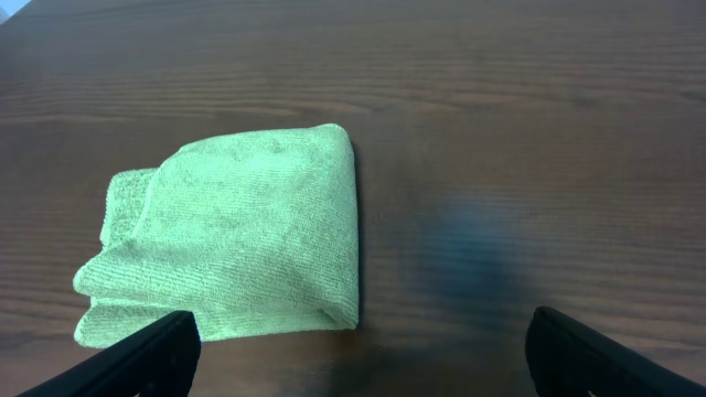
Which of pixel (581,224) and pixel (22,98) is the camera farther from?
Answer:
pixel (22,98)
Of pixel (385,210) and pixel (306,40), is the latter farther from the camera? True or false?
Answer:
true
What's the z-distance of pixel (223,116) from the camera?
Answer:
312 mm
Between pixel (337,314) and pixel (614,121), which is at greater depth?
Answer:
pixel (614,121)
